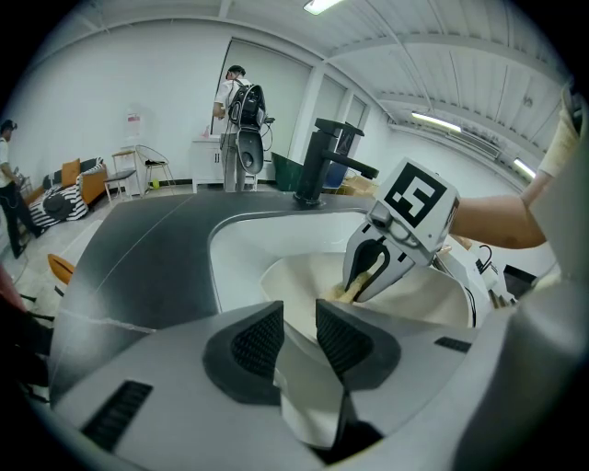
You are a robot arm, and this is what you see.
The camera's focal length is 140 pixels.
camera range to the pan wall at (x=309, y=276): 1.0 ft
shallower of point (x=407, y=135) and point (x=302, y=230): point (x=302, y=230)
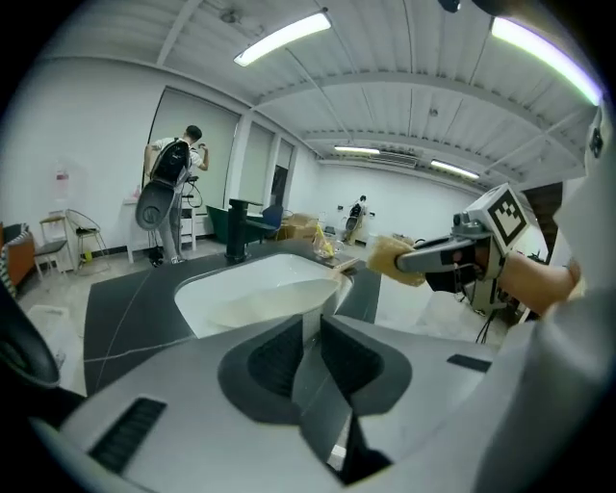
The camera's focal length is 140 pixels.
camera range to point (x=209, y=173): 7.6 ft
shallower of point (x=253, y=186) and the sink at (x=260, y=284): the sink at (x=260, y=284)
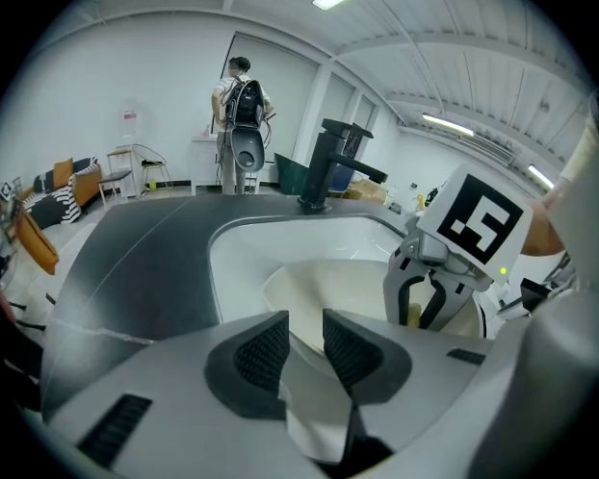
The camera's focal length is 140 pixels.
camera range to point (x=325, y=112): 8.1 ft
shallower of the pan at (x=330, y=285) and point (x=270, y=214): point (x=270, y=214)
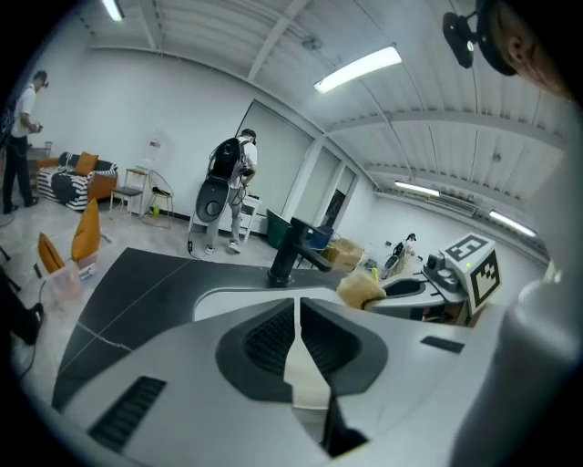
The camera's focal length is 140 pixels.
camera range to the pan at (x=404, y=288): 0.6 ft
shallower of point (x=243, y=228) and the scrubber at (x=363, y=289): the scrubber at (x=363, y=289)
